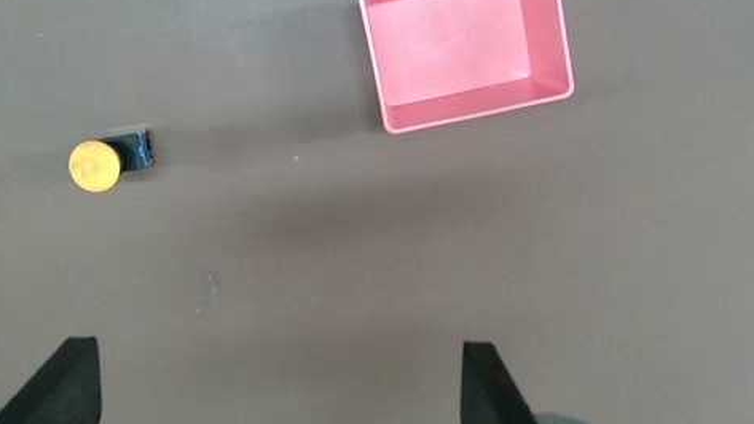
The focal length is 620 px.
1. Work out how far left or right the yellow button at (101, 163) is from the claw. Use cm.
Best guess: 15.4 cm left.
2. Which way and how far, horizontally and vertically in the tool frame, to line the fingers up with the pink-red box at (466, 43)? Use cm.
You'd move 13.1 cm right and 9.3 cm up.
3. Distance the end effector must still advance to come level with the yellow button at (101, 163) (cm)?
Looks like 29.6 cm.
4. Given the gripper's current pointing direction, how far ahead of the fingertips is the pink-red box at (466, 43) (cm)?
Still 36.6 cm.
